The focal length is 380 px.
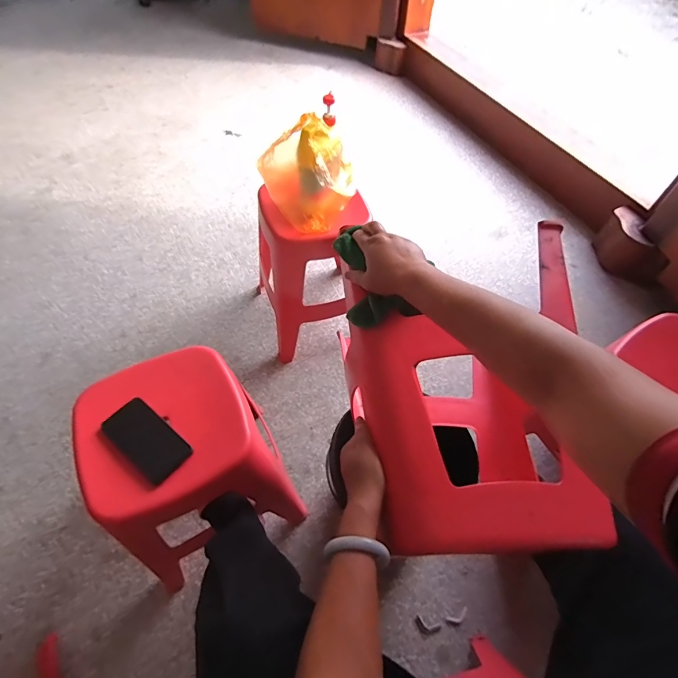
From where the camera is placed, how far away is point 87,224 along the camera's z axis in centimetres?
158.9

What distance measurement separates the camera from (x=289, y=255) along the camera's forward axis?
100.3 centimetres

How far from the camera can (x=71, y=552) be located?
0.951 metres

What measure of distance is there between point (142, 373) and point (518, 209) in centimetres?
176.7

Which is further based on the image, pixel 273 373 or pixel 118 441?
pixel 273 373

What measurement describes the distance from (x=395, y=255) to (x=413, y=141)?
6.551ft

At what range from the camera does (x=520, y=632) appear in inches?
35.23

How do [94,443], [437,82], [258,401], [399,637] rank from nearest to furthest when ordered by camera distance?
[94,443], [399,637], [258,401], [437,82]

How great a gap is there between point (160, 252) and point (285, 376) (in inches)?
30.43

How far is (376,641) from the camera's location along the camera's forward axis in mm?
366

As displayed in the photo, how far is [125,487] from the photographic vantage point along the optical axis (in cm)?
60.7

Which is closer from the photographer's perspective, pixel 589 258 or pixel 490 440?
pixel 490 440

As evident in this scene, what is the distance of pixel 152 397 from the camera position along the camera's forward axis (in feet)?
2.300

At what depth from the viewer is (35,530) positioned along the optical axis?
38.34 inches

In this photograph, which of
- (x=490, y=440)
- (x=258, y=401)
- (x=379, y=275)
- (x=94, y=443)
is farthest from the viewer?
(x=258, y=401)

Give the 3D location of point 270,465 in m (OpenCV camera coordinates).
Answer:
(-0.138, 0.255, 0.762)

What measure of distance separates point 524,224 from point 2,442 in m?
2.078

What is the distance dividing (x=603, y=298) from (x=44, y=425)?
1.964 m

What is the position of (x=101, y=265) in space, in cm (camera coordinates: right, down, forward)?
(-92.2, -28.7, 146.8)

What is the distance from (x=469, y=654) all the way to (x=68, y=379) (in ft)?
4.388

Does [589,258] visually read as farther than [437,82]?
No

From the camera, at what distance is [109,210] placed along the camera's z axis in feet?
5.425

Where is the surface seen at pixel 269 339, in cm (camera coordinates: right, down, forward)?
(-24.1, 0.3, 131.8)
